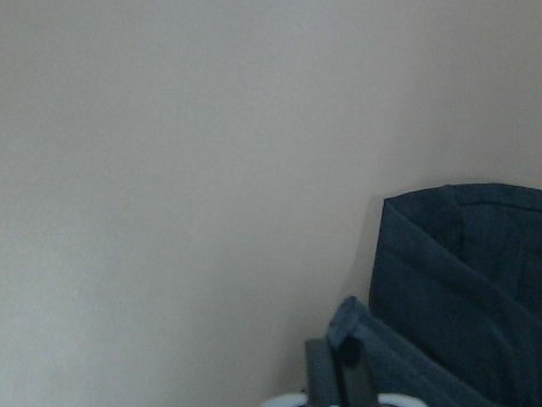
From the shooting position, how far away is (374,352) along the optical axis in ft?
0.58

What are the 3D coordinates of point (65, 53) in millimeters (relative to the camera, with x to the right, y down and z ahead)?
(-121, -89, 314)

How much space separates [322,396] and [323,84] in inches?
9.65

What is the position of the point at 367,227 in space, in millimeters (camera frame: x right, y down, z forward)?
(58, 14, 318)

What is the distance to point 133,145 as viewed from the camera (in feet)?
1.01

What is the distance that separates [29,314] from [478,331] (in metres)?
0.24

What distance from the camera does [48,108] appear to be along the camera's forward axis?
0.30 m

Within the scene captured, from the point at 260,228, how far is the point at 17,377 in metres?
0.14

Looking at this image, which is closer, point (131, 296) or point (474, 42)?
point (131, 296)

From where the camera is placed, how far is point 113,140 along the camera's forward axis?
0.31m

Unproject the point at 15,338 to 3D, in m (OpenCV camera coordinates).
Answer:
(-0.125, 0.065, 0.267)

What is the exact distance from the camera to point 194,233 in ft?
0.99

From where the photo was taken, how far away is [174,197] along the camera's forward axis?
0.30m

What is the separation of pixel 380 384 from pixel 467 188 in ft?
0.66

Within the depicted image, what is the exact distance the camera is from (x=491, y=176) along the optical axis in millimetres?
341

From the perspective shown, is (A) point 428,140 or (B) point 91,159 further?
(A) point 428,140

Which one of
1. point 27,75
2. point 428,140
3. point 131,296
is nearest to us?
point 131,296

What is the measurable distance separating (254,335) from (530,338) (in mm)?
154

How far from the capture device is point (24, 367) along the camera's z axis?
0.865 feet

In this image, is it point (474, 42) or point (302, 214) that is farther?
point (474, 42)

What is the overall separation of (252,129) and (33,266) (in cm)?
14.1

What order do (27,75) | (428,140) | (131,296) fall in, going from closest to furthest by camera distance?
(131,296), (27,75), (428,140)

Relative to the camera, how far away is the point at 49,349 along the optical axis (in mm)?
268
